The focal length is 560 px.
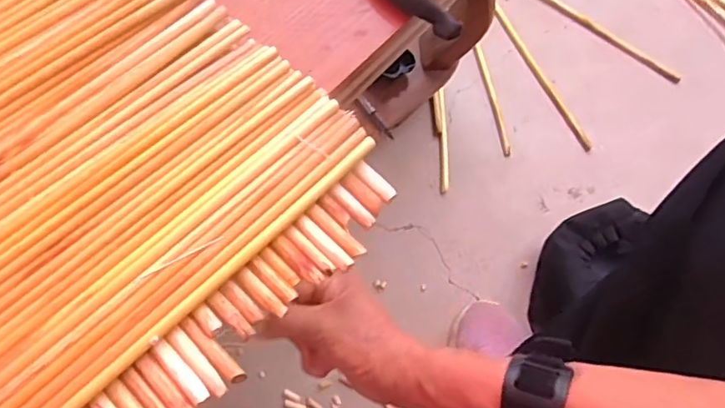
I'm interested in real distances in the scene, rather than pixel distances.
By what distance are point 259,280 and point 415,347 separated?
144 mm

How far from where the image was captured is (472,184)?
0.786 meters

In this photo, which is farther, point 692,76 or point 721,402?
point 692,76

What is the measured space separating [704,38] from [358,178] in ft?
3.010

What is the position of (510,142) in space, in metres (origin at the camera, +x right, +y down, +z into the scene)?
(0.209, -0.090, 0.827)

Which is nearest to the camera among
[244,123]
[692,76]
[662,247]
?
[244,123]

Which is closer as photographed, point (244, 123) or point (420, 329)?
point (244, 123)

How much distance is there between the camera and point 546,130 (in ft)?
2.797

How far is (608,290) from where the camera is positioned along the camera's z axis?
0.450 m

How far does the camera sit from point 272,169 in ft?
1.041

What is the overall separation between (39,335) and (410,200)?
1.801 feet

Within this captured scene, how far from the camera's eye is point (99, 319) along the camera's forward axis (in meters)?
0.274

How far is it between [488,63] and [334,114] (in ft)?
1.983

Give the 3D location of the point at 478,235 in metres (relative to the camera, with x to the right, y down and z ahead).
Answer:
(0.149, 0.040, 0.757)

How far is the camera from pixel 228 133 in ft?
1.067

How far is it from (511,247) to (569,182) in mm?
148

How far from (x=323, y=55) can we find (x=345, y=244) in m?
0.137

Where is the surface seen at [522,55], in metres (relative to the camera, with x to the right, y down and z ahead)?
(0.249, -0.235, 0.900)

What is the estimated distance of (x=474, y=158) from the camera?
804 mm

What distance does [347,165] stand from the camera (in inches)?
12.84

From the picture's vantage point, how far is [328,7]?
0.390 meters

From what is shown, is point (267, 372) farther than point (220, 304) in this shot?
Yes

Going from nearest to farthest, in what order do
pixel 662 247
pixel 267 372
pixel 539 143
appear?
pixel 662 247, pixel 267 372, pixel 539 143
